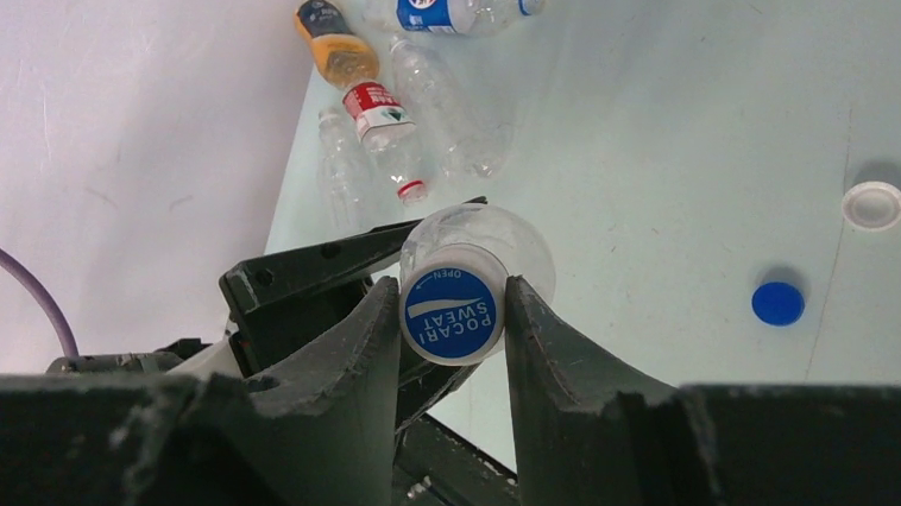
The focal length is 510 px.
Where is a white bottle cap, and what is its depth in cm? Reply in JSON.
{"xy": [453, 290], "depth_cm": 13.0}
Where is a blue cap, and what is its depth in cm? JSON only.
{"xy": [779, 302], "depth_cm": 34.3}
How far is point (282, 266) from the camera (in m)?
0.226
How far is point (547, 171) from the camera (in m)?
0.479
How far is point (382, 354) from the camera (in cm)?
10.8
